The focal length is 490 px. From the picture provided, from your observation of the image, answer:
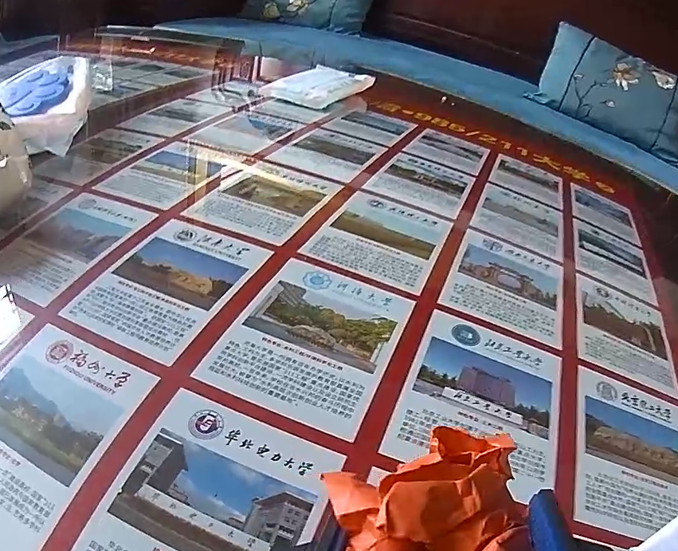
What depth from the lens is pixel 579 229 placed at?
38.6 cm

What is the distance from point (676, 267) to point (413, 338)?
0.316 m

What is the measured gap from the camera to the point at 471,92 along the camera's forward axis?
1161 mm

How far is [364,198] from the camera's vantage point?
0.348 metres

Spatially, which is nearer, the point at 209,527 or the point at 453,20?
the point at 209,527

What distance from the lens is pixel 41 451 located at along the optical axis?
15.3 cm

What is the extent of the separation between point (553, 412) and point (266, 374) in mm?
132

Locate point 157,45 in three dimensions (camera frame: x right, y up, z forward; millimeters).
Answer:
(-337, 420, 766)

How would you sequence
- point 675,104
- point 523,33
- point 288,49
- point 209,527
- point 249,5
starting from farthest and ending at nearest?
point 249,5, point 523,33, point 675,104, point 288,49, point 209,527

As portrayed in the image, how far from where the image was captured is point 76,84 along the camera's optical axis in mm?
396

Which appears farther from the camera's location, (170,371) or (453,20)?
(453,20)

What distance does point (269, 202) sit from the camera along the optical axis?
1.052 ft

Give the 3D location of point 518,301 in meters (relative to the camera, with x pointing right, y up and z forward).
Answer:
(0.105, -0.014, 0.276)

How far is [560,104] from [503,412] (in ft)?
4.414

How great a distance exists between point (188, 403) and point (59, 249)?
0.473ft

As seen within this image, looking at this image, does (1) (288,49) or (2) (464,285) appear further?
(1) (288,49)

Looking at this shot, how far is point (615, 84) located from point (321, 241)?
134.1cm

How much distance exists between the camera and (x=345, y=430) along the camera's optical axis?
0.600 ft

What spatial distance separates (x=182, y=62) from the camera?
650 millimetres

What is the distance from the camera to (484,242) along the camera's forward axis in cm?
32.6

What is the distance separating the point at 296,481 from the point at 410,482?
81mm

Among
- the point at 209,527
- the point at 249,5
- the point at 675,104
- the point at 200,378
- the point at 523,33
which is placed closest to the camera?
the point at 209,527

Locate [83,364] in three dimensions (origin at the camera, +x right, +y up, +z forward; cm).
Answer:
(-11.3, -3.1, 19.1)
